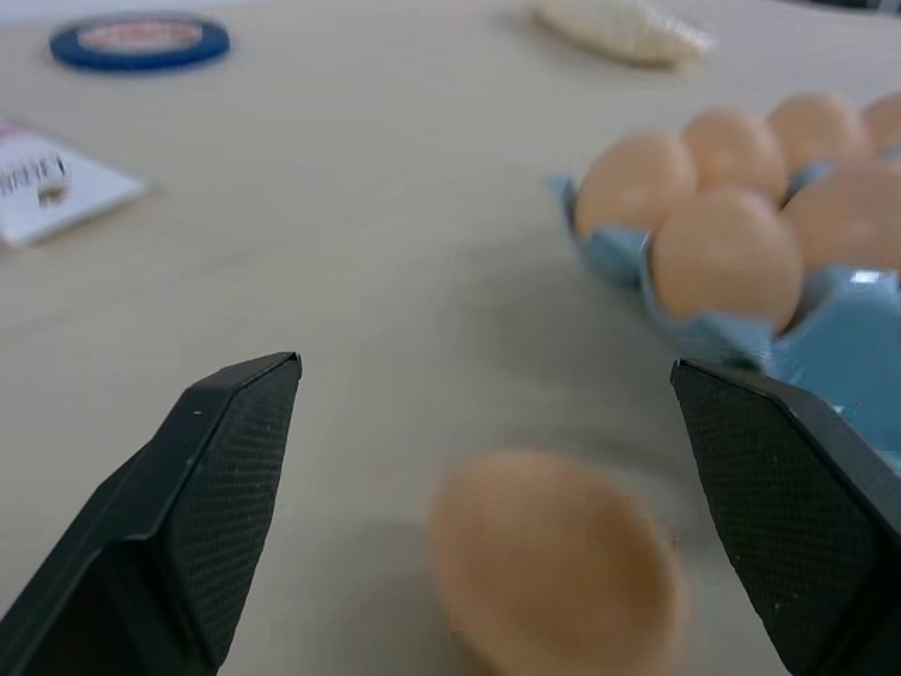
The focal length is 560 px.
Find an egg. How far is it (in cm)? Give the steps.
Position in the image: (727, 257)
Edges: (651, 247), (803, 264)
Size in pixels = sqrt((803 - 651)^2 + (264 - 247)^2) = 153 px
Actual size ≈ 4.1 cm
Distance from the camera = focal length * actual size / size in pixels = 560 * 4.1 / 153 = 15.0 cm
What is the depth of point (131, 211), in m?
0.233
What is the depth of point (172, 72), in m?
0.383
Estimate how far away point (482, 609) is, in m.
0.094
